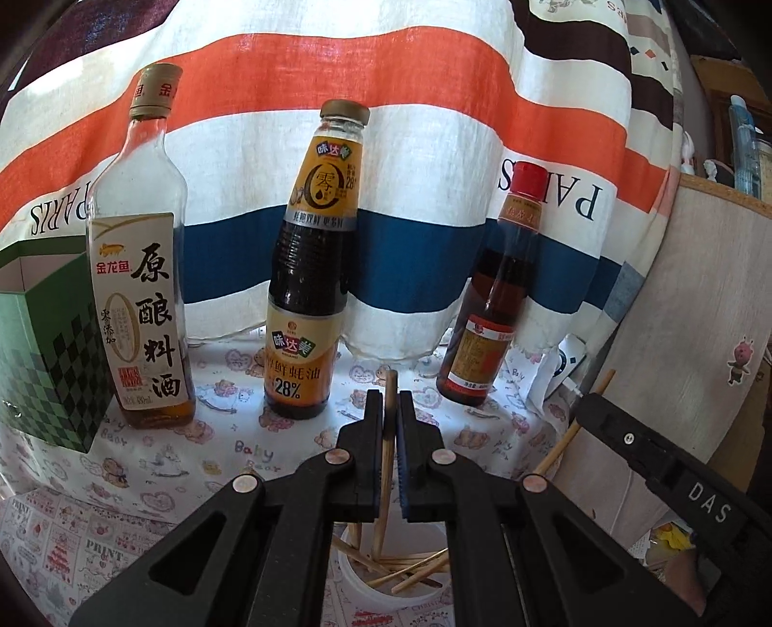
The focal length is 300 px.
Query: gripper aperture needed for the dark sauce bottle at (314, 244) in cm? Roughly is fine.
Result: 6 cm
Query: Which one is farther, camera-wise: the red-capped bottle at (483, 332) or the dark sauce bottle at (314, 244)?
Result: the red-capped bottle
